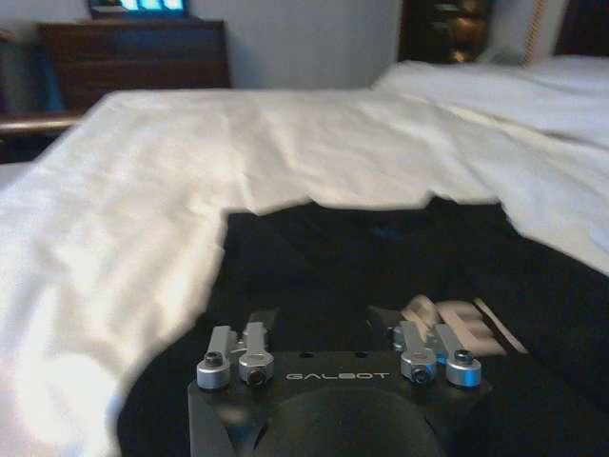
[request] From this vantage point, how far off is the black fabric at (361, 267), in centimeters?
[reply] 36.5 cm
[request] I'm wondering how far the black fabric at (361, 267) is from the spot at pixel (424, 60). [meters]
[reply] 3.466 m
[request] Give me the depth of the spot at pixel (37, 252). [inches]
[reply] 15.6 in
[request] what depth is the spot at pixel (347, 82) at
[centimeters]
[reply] 345.9 cm
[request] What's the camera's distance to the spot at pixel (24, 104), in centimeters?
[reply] 242.0 cm
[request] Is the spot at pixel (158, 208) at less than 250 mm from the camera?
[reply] no
